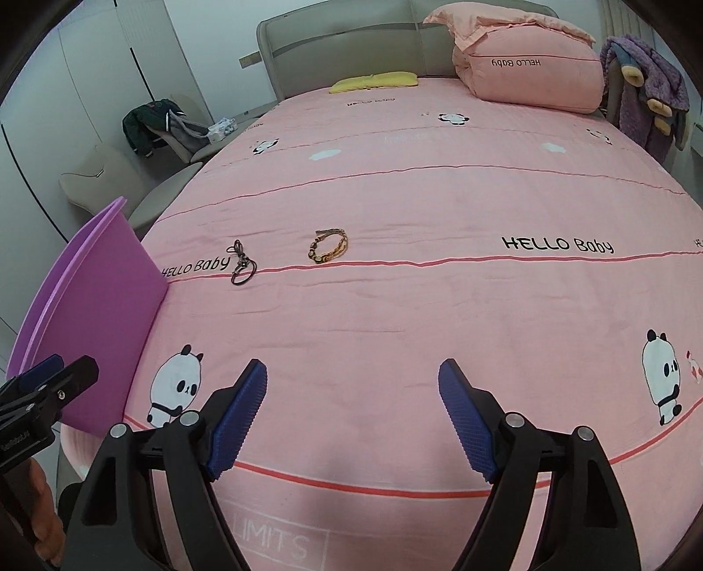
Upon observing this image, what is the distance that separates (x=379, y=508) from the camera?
162 mm

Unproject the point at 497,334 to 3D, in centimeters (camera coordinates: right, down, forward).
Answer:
(13.8, 3.3, 23.1)

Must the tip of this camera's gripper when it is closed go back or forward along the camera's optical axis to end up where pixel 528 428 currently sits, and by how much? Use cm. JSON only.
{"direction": "back", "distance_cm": 6.5}

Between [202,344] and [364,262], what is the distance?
229mm

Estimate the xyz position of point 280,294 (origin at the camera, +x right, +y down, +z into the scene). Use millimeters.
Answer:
(-89, -7, 324)

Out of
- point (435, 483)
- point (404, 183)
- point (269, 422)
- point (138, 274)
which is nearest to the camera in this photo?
point (435, 483)

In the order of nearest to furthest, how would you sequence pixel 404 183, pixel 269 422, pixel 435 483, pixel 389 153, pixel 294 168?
pixel 435 483
pixel 269 422
pixel 404 183
pixel 389 153
pixel 294 168

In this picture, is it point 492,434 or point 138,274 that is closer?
point 492,434

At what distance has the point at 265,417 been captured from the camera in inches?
9.01

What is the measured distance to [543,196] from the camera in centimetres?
34.2

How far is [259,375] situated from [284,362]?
0.17 m

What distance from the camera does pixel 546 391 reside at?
0.18 metres

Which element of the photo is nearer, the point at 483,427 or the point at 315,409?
the point at 483,427

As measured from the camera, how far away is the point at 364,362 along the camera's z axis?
0.25m

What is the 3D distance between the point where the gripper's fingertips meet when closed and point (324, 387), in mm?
121

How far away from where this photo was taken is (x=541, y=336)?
0.712ft

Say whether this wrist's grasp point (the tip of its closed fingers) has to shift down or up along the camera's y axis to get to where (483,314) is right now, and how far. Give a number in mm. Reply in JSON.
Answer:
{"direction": "up", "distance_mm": 22}

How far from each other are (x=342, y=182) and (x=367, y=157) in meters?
0.11

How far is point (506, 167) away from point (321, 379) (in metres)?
0.49

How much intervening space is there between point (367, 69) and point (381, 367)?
1651mm

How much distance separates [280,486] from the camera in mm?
185

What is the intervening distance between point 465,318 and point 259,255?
0.964 feet

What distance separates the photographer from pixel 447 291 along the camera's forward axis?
27.6cm

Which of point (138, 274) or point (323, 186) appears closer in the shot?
point (138, 274)

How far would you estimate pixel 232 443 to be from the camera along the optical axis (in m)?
0.07

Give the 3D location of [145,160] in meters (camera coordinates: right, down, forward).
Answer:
(-1.215, -0.817, 1.065)

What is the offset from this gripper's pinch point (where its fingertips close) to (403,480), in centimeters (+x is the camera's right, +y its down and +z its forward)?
(3.8, 10.4, 4.4)
